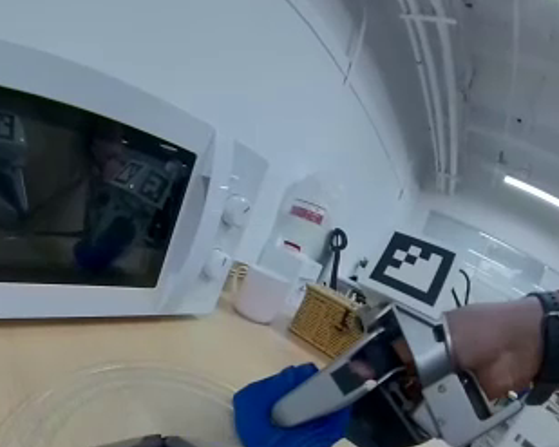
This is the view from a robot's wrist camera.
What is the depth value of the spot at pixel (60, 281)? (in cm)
Its depth is about 20.3 centimetres.
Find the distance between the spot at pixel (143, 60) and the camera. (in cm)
Close to 90.1 centimetres.
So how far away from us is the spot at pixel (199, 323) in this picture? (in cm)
The camera is 39.0 centimetres from the spot at pixel (199, 323).
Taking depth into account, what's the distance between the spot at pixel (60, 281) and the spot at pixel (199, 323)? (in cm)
Roughly 23.3 centimetres in a straight line.
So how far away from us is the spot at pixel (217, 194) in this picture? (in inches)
It's roughly 12.8 inches from the lens.
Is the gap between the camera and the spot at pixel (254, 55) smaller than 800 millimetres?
No
